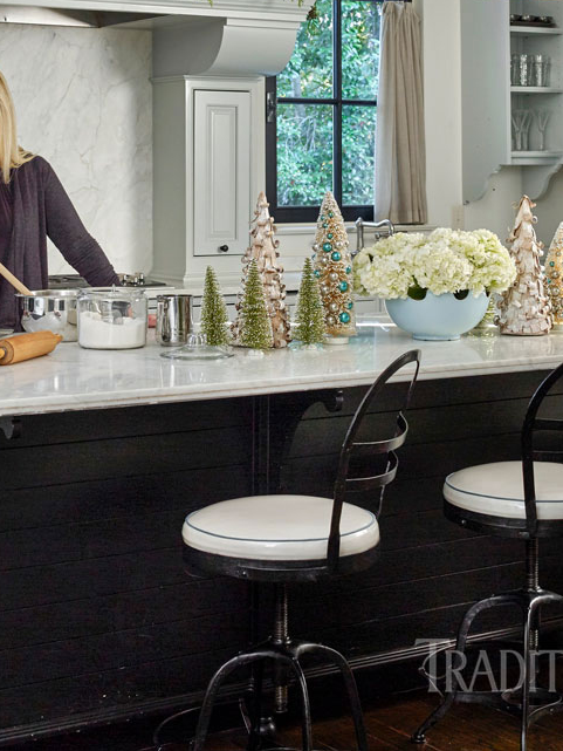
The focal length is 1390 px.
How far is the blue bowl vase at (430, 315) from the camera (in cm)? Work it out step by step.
Edges: (385, 306), (489, 303)
Physical size ≈ 27.5 cm
Apparent size = sqrt((489 - 385)^2 + (306 - 303)^2) = 104 px
Distance from the camera = focal length * physical size / apparent size = 1390 * 27.5 / 104 = 367.5 cm
